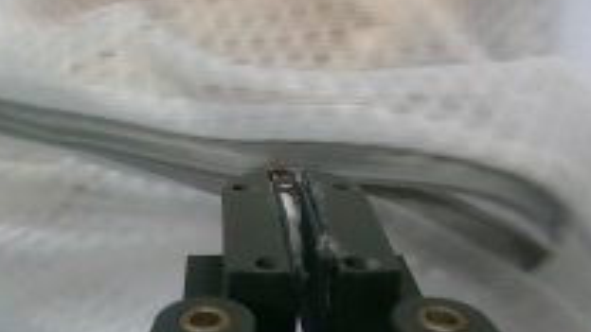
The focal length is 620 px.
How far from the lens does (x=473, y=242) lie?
143 mm

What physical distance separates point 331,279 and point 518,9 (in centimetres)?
15.0

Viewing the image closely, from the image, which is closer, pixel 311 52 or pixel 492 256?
pixel 492 256

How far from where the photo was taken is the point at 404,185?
0.465 ft

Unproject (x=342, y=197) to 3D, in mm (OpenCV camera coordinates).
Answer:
(7, 5, 98)

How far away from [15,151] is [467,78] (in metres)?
0.132

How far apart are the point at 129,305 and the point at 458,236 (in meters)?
0.084

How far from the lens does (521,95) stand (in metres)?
0.150

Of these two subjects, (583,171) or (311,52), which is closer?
(583,171)

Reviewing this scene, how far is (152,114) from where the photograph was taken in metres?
0.161

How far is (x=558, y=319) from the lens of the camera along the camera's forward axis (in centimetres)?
12.9

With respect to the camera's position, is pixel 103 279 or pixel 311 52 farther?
pixel 311 52

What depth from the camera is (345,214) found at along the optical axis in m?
0.093

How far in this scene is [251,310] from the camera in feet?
0.257

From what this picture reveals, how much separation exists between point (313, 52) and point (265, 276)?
11.5 centimetres

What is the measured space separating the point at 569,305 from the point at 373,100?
2.45 inches

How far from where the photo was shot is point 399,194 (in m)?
0.147

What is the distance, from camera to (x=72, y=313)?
0.159 m

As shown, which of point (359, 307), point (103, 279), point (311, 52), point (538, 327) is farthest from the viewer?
point (311, 52)

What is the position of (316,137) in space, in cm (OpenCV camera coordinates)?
(0.5, -0.6, 14.2)

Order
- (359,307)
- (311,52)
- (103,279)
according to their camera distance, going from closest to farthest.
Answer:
(359,307) → (103,279) → (311,52)

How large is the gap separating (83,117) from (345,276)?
0.113 meters

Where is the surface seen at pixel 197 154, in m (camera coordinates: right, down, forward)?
(-0.025, -0.003, 0.154)
